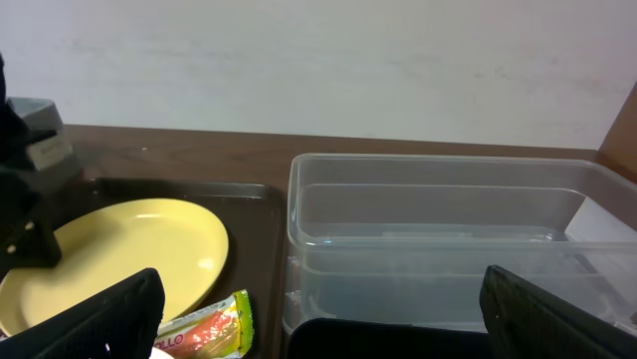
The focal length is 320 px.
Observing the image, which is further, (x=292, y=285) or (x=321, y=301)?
(x=292, y=285)

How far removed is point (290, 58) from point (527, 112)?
0.445 m

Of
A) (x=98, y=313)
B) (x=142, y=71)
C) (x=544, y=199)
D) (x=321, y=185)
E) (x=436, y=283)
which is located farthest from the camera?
(x=142, y=71)

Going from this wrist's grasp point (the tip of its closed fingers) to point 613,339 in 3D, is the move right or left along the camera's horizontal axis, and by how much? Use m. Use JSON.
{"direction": "right", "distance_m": 0.052}

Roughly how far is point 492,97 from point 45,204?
65.5cm

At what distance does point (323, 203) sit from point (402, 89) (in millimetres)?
321

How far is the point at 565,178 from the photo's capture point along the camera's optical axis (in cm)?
35.5

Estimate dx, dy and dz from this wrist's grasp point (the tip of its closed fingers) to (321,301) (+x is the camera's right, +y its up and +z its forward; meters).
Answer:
(0.005, -0.063, 0.162)

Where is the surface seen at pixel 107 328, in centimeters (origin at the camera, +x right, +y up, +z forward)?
(-4.7, -3.4, 7.3)

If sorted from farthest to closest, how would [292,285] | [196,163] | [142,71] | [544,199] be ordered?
[142,71] → [196,163] → [544,199] → [292,285]

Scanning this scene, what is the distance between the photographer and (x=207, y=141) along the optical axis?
580mm

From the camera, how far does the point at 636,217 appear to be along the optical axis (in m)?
0.308

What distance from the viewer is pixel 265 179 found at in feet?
1.559

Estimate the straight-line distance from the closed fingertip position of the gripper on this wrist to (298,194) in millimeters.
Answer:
168

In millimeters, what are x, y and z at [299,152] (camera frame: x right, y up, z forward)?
(-29, 45, 560)

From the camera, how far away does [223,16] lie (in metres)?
0.524

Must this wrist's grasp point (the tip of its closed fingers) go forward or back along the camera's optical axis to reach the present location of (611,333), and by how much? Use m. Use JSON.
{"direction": "back", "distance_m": 0.038}

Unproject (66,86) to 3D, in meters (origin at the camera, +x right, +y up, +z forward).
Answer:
(-0.453, 0.167, 0.580)

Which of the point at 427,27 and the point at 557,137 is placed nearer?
the point at 427,27

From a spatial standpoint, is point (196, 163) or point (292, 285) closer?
point (292, 285)

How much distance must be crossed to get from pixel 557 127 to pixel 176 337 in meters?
0.707

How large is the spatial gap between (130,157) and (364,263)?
1.459ft

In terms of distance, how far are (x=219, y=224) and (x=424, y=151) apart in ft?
1.304

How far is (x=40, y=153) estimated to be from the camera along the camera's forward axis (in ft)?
0.947

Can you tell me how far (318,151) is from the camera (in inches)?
22.36

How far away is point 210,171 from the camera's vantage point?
0.490 metres

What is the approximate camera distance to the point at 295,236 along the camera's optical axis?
222 mm
